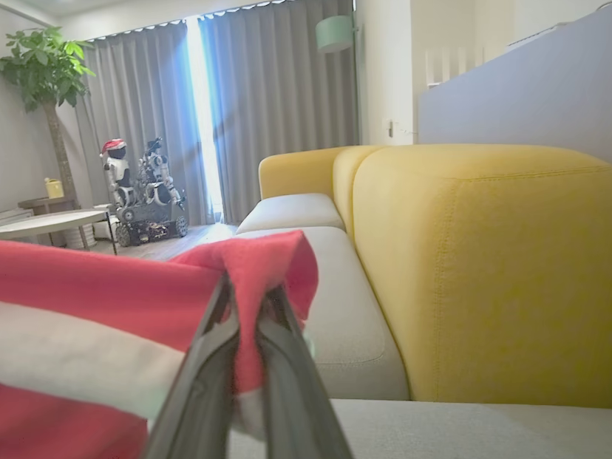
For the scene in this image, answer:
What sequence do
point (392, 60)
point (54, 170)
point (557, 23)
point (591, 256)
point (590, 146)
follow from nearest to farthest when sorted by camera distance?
point (591, 256) → point (590, 146) → point (557, 23) → point (392, 60) → point (54, 170)

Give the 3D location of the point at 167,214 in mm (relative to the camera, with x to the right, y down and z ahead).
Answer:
(-1401, -154, 3532)

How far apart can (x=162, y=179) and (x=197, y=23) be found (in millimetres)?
1650

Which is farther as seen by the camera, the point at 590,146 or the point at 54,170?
the point at 54,170

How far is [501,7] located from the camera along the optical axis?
1.541 metres

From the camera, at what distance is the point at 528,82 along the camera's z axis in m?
0.884

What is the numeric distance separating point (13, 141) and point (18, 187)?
410 millimetres

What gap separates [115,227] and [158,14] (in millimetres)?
2227

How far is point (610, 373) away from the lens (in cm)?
61.2

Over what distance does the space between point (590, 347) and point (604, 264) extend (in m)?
0.132

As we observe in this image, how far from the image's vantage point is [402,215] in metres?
0.751

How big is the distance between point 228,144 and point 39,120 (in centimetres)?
187.0

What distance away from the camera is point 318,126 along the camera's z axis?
3861mm

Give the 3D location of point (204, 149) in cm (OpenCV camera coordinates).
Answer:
(-111.6, -88.1, 392.0)

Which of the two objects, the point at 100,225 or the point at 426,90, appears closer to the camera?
the point at 426,90

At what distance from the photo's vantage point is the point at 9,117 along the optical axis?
278.9 centimetres

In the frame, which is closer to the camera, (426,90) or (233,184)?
(426,90)

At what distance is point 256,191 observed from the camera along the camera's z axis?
399.0 cm

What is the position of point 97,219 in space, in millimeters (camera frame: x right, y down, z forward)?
(-1360, -68, 2199)

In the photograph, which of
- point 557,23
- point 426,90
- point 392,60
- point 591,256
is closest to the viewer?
point 591,256

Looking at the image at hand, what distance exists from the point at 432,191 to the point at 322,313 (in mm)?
350

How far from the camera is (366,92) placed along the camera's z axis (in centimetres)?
326.7

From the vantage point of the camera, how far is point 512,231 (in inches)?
22.34
